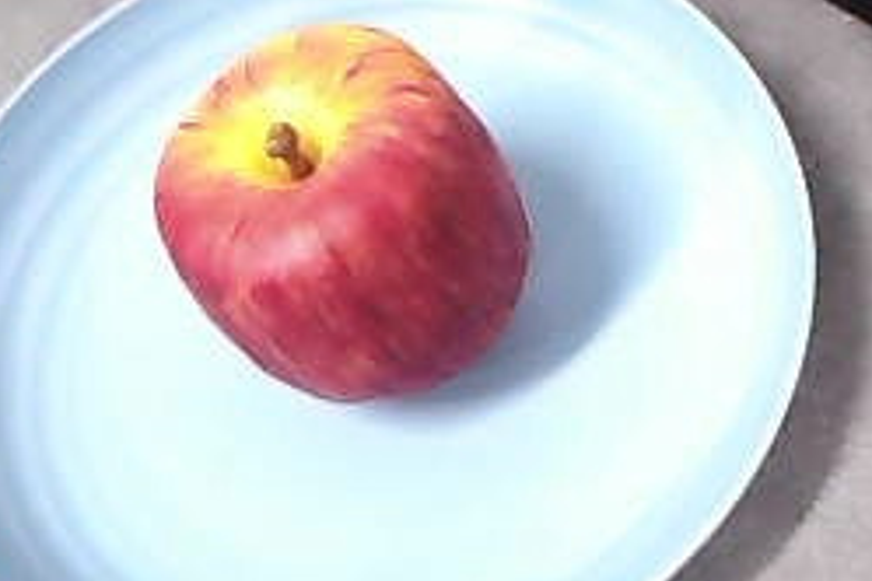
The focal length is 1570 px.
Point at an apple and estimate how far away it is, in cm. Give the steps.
Location: (334, 201)
Edges: (212, 84), (482, 354)
Span in pixels = √((482 - 212)² + (354 - 84)²) = 382 px
True span ≈ 7.5 cm
Distance from the camera = focal length × true span / span in pixels = 1570 × 7.5 / 382 = 30.8 cm
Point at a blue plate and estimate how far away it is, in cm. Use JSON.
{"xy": [232, 544], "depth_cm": 33.9}
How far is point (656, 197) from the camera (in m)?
0.36
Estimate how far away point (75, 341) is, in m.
0.36
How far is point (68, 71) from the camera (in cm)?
37.3
